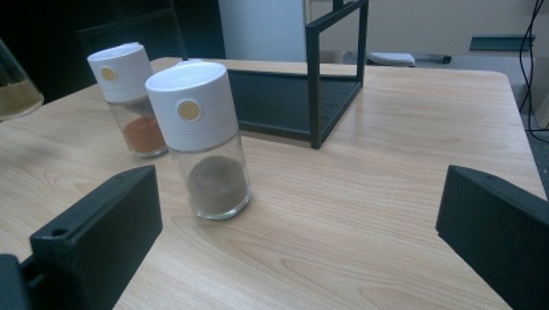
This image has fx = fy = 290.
[request] Can you tell me whether the spot at pixel (509, 196) or the brown shaker located at (204, 146) is closer to the camera?
[reply] the spot at pixel (509, 196)
[request] Could you estimate how far the spot at pixel (66, 98) is from the camera?
[reply] roughly 0.687m
[request] distance camera the spot at pixel (456, 125)
[reply] roughly 0.406m
[request] Which is nearer in depth, the spot at pixel (93, 216) or the spot at pixel (134, 86)?
[reply] the spot at pixel (93, 216)
[request] The spot at pixel (24, 122) and the spot at pixel (199, 171): which is further from the camera?
[reply] the spot at pixel (24, 122)
[request] Please estimate how far the spot at pixel (509, 196) lies from the spot at pixel (93, 216).
[reply] roughly 0.096m
[request] need distance the brown shaker located at (204, 146) to the spot at pixel (456, 125)
[reply] roughly 0.357m
